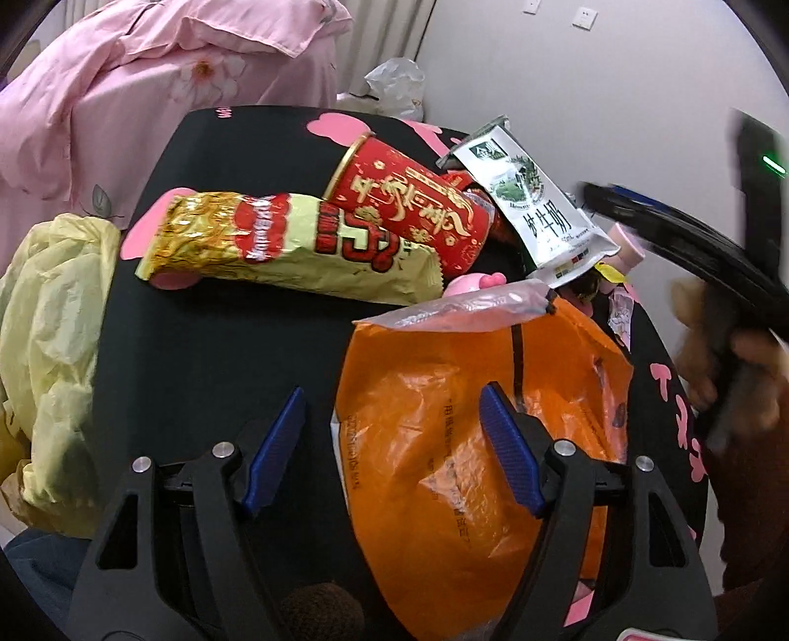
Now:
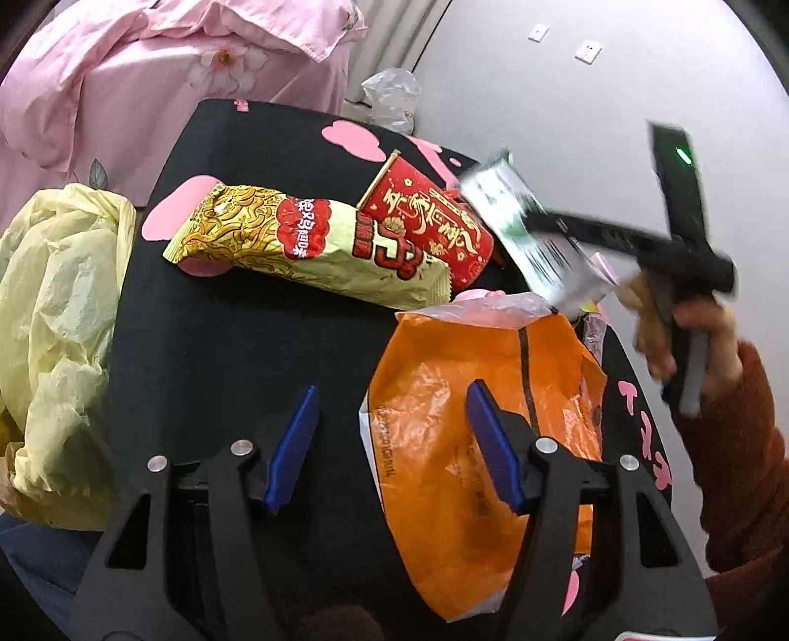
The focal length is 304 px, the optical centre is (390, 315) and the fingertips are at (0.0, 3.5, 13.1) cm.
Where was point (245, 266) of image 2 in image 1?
[210, 275]
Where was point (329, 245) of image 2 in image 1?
[288, 244]
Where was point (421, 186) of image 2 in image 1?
[396, 167]
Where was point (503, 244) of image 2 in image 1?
[509, 221]
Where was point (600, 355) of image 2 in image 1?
[628, 338]
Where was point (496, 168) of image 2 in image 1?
[489, 136]
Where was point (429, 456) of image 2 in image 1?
[396, 470]
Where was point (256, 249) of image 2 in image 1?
[213, 257]
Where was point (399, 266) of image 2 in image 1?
[371, 257]
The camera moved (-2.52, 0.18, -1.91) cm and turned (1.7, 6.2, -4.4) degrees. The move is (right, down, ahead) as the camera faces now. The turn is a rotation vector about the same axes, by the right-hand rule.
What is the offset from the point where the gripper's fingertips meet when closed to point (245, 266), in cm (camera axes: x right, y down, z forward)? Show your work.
Same point in image 1: (210, 275)
Lens distortion: too large to triangulate
Depth by eye ≈ 13.0 cm
Right of the camera ≈ -6.8 cm
Down from the camera ≈ -2.3 cm
Offset = (right, down, depth) − fingertips = (-6.8, -2.3, 13.0) − (0.0, 3.5, 13.1) = (-6.8, -5.8, -0.1) cm
Is that point where the fingertips would close? no
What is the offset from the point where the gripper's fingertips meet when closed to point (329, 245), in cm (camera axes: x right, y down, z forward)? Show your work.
Same point in image 1: (288, 244)
Lens distortion: small
Without the rotation = (288, 244) rotated by (-1.7, -6.2, 4.4) degrees = (257, 241)
Parallax in x = 257 − 329 = -72 px
Pixels from centre = 257 − 390 = -133 px
Depth = (focal length × move right − pixels from centre × move ahead) ÷ parallax = (304 × (-2.52) − (-133) × (-1.91)) ÷ (-72) = (-766.08 − 254.03) ÷ (-72) = -1020.11 ÷ (-72) = 14.2 cm
Right of the camera = (x − centre x) × depth ÷ focal length = (329 − 390) × 14.2 ÷ 304 = -2.8 cm
Down from the camera = (y − centre y) × depth ÷ focal length = (245 − 315) × 14.2 ÷ 304 = -3.3 cm
Offset = (right, down, depth) − fingertips = (-2.8, -3.3, 14.2) − (0.0, 3.5, 13.1) = (-2.8, -6.8, 1.1) cm
Is that point where the fingertips would close? no
